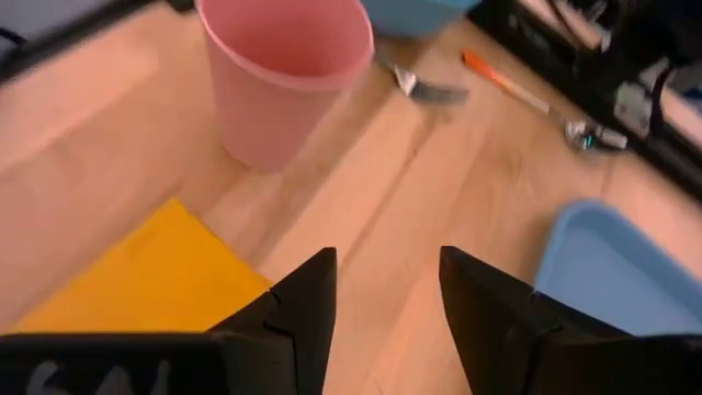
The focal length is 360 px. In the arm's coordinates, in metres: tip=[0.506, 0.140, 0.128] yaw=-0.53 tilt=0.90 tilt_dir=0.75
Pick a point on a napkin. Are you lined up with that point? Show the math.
Napkin: at (143, 273)
Spot straight below the gripper: (298, 321)
Offset right in the picture ≈ -0.086 m
Offset up in the picture ≈ 0.017 m
Picture right, in the arm's axes = (cos(yaw), sin(yaw)) = (cos(-0.53), sin(-0.53)) = (0.863, -0.506)
Picture up, in the arm's axes = (-sin(yaw), cos(yaw)) = (0.506, 0.863)
Move = offset right × picture right + offset up × picture up = -0.086 × (0.863, -0.506) + 0.017 × (0.506, 0.863) = (-0.066, 0.058) m
New position = tip + move = (0.506, 0.140) + (-0.066, 0.058) = (0.440, 0.198) m
Distance to move = √((-0.066)² + 0.058²) = 0.088 m
Lined up (within 0.02 m)? 0.088 ≥ 0.02, so no
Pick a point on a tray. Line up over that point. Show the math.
Tray: at (615, 269)
Spot straight below the gripper: (298, 321)
Offset right in the picture ≈ 0.294 m
Offset up in the picture ≈ 0.061 m
Picture right, in the arm's axes = (cos(yaw), sin(yaw)) = (cos(-0.53), sin(-0.53)) = (0.863, -0.506)
Picture up, in the arm's axes = (-sin(yaw), cos(yaw)) = (0.506, 0.863)
Move = offset right × picture right + offset up × picture up = 0.294 × (0.863, -0.506) + 0.061 × (0.506, 0.863) = (0.285, -0.096) m
New position = tip + move = (0.506, 0.140) + (0.285, -0.096) = (0.791, 0.044) m
Distance to move = √(0.285² + (-0.096)²) = 0.301 m
Lined up already (within 0.02 m)? 0.301 ≥ 0.02, so no
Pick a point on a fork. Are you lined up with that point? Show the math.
Fork: at (422, 89)
Spot straight below the gripper: (298, 321)
Offset right in the picture ≈ 0.097 m
Offset up in the picture ≈ 0.208 m
Picture right, in the arm's axes = (cos(yaw), sin(yaw)) = (cos(-0.53), sin(-0.53)) = (0.863, -0.506)
Picture up, in the arm's axes = (-sin(yaw), cos(yaw)) = (0.506, 0.863)
Move = offset right × picture right + offset up × picture up = 0.097 × (0.863, -0.506) + 0.208 × (0.506, 0.863) = (0.189, 0.130) m
New position = tip + move = (0.506, 0.140) + (0.189, 0.130) = (0.695, 0.270) m
Distance to move = √(0.189² + 0.130²) = 0.229 m
Lined up (within 0.02 m)? 0.229 ≥ 0.02, so no
